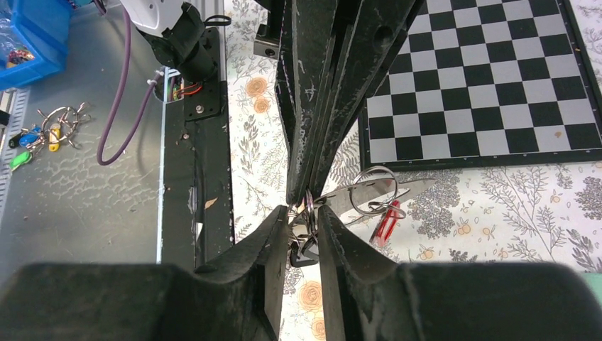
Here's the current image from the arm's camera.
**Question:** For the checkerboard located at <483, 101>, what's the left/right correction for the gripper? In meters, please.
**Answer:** 0.255 right

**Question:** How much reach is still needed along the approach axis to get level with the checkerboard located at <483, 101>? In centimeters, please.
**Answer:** 27.3

